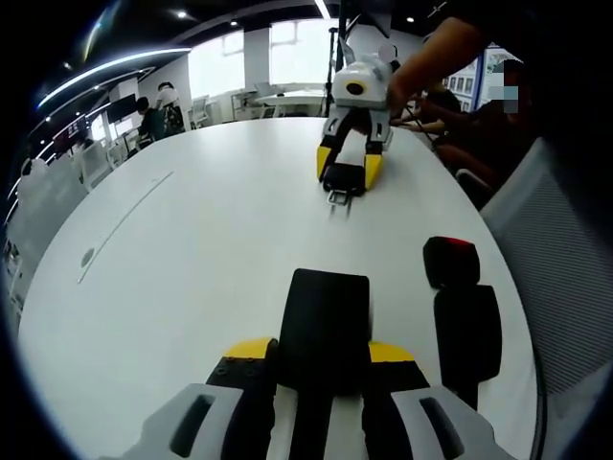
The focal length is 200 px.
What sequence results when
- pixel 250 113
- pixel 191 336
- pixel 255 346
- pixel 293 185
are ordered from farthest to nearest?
pixel 250 113 > pixel 293 185 > pixel 191 336 > pixel 255 346

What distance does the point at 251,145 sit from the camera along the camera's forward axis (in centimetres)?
40.1

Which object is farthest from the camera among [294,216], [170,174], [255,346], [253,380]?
[170,174]

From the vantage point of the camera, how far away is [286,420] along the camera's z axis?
0.088 m

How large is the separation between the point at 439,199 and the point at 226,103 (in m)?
4.194

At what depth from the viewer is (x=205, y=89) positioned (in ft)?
8.865

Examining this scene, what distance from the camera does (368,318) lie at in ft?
0.346

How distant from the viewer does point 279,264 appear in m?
0.174

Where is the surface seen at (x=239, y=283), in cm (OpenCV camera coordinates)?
(-6.3, 3.1, 15.9)

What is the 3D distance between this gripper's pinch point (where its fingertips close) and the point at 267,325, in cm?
4.2

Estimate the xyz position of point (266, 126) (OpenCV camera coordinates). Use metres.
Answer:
(-0.148, -0.359, 0.529)

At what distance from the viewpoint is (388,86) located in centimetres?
22.5

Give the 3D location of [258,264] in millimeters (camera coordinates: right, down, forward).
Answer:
(-51, 16, 174)

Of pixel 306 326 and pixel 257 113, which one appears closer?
pixel 306 326

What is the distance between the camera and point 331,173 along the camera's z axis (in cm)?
24.2

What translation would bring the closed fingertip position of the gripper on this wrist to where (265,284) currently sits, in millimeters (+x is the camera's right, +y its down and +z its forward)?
(-44, -27, 44)

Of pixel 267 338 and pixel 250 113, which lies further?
pixel 250 113

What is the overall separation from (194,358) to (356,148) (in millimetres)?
425

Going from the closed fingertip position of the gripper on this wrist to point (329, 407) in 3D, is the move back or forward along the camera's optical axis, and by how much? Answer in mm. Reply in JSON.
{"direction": "back", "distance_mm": 29}

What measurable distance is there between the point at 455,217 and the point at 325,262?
195mm

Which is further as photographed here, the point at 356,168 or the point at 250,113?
the point at 250,113

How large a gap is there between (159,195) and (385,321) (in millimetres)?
382

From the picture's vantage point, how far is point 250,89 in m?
2.881

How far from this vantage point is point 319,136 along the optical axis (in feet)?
1.414

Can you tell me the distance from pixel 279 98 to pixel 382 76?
165.9 centimetres

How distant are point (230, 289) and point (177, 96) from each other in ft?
14.102

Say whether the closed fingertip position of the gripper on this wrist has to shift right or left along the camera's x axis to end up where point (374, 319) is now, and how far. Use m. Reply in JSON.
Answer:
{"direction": "right", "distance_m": 0.040}
